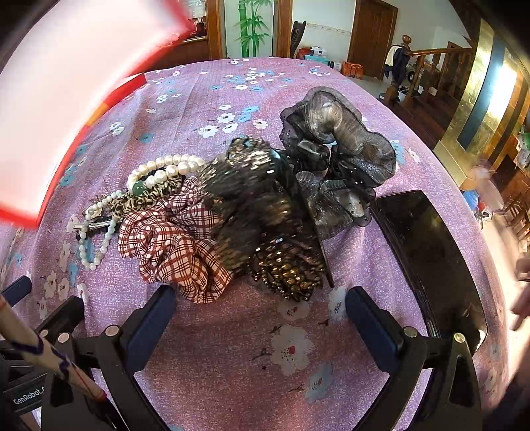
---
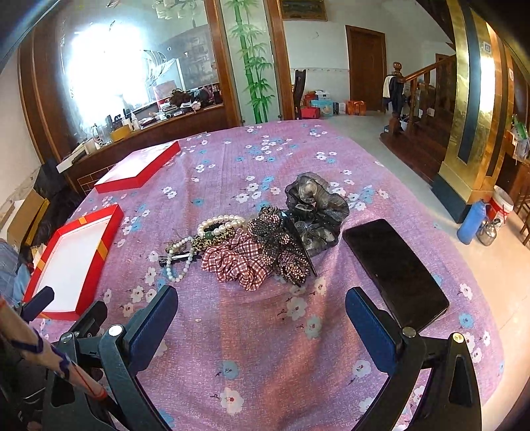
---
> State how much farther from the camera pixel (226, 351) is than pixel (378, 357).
0.109 meters.
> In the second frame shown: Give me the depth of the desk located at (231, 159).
0.490 meters.
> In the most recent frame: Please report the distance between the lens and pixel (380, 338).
0.066 meters.
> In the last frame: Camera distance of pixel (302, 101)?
3.366 meters.
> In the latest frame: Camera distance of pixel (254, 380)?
0.149 meters.
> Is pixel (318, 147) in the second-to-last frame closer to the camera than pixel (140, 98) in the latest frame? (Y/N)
Y.
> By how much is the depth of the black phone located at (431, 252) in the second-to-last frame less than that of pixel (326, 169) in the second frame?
0.279 meters.
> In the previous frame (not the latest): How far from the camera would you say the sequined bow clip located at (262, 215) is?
0.087 meters.
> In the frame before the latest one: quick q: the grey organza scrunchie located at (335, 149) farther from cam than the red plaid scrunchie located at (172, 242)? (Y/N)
Y.
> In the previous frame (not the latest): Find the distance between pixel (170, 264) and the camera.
0.094 meters.
